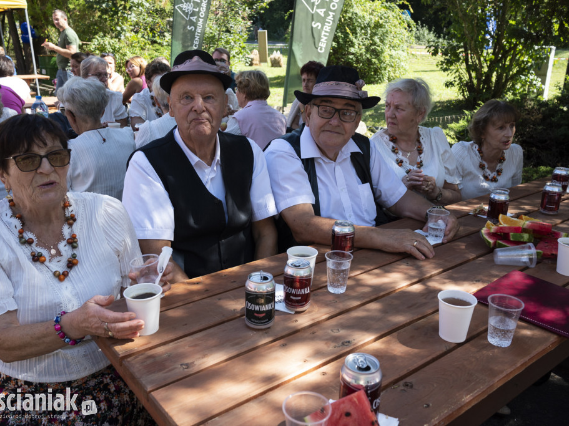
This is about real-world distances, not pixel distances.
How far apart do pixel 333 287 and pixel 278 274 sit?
0.98 ft

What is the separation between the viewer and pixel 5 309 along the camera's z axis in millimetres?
1906

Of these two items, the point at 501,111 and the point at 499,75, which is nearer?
the point at 501,111

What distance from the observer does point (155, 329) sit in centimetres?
181

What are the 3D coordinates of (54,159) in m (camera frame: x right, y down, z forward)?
(-1.02, -0.23, 2.09)

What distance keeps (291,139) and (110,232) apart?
1403 mm

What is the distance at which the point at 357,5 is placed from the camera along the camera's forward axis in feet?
47.3

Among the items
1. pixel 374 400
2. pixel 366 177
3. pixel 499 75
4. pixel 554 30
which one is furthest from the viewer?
pixel 499 75

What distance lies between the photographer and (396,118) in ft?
12.5

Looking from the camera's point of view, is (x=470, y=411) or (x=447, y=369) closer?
(x=447, y=369)

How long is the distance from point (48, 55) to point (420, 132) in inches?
565

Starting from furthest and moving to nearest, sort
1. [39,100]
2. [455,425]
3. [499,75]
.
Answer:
[499,75] > [39,100] > [455,425]

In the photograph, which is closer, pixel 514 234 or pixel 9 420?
pixel 9 420

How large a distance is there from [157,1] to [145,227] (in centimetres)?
1347

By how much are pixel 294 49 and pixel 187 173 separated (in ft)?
14.9

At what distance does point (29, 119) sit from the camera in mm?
2091

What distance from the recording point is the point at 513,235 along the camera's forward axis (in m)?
2.60

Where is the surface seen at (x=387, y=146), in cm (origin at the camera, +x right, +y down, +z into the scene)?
(85, -55, 390)

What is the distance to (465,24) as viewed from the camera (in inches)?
382

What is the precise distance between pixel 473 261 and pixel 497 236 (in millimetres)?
272

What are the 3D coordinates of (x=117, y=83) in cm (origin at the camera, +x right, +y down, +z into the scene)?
(-303, -236, 859)

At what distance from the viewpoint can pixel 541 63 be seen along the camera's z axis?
9612mm

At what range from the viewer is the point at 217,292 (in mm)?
2134
